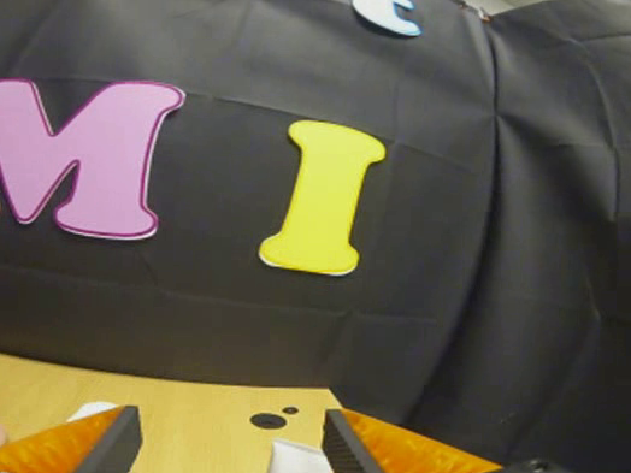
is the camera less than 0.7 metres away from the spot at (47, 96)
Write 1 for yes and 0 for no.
1

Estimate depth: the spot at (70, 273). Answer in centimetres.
Roughly 44.5 centimetres

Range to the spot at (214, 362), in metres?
Roughly 0.546 metres

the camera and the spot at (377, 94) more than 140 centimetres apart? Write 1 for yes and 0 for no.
0

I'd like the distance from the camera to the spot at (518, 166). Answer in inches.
Roughly 27.3 inches

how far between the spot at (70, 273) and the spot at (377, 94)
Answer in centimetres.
Roughly 60.1 centimetres

